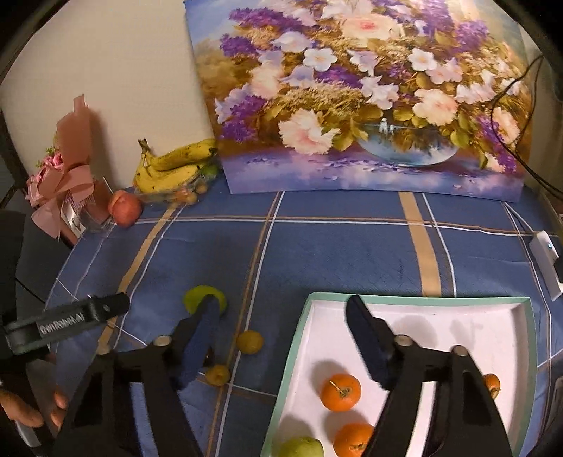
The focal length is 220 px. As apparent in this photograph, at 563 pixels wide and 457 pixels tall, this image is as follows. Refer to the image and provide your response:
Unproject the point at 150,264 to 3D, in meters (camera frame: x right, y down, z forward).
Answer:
(-0.215, 0.038, 0.310)

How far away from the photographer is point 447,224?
0.786ft

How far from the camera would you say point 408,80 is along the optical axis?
7.55 inches

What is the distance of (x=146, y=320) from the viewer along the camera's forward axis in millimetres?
244

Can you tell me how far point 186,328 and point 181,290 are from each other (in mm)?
212

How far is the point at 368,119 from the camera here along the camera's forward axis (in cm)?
24.8

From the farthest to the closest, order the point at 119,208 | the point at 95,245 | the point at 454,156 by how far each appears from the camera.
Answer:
the point at 95,245, the point at 119,208, the point at 454,156

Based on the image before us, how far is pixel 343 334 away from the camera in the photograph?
19.3 cm

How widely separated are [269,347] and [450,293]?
0.684 ft

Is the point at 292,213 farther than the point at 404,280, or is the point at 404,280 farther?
the point at 292,213

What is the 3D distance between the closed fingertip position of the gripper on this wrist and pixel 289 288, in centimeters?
11.1

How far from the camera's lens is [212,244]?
30.7 cm

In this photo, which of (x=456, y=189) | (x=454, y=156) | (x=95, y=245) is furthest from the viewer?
(x=95, y=245)

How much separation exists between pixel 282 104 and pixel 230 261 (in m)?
0.232

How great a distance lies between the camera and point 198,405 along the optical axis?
0.168m

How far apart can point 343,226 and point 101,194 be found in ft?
1.869

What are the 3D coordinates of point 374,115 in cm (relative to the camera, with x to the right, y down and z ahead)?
(12.9, -17.4, 24.2)

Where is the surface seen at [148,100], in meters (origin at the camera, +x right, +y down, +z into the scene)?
(-0.292, -0.312, 0.333)

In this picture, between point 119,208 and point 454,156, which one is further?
point 119,208

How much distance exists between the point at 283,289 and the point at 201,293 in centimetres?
9.2

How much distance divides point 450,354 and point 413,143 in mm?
295

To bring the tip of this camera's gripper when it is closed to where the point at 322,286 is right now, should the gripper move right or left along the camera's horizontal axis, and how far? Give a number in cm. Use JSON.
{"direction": "right", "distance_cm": 4.4}

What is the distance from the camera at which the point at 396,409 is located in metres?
0.040

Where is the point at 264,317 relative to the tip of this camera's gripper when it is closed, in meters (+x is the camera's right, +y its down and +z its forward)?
(-0.018, 0.046, 0.094)

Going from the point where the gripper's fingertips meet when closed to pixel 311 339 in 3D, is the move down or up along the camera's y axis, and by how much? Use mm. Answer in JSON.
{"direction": "down", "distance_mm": 61}

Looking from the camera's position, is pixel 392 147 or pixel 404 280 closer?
pixel 404 280

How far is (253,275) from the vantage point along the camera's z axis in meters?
0.259
